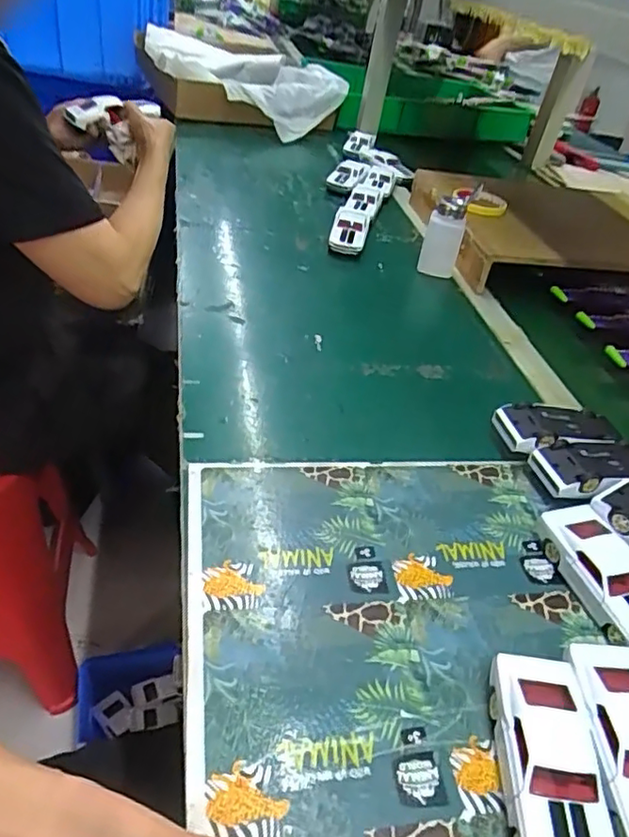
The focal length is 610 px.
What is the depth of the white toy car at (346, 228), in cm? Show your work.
Endpoints: (355, 209), (342, 255)
Actual size ≈ 7.5 cm
Size in pixels = √((355 - 342)² + (255 - 209)²) = 48 px
Distance = focal length · actual size / size in pixels = 610 · 7.5 / 48 = 95.3 cm
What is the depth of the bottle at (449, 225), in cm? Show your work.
Endpoints: (461, 190), (430, 276)
Actual size ≈ 13.4 cm
Size in pixels = √((461 - 430)² + (276 - 190)²) = 91 px
Distance = focal length · actual size / size in pixels = 610 · 13.4 / 91 = 89.8 cm
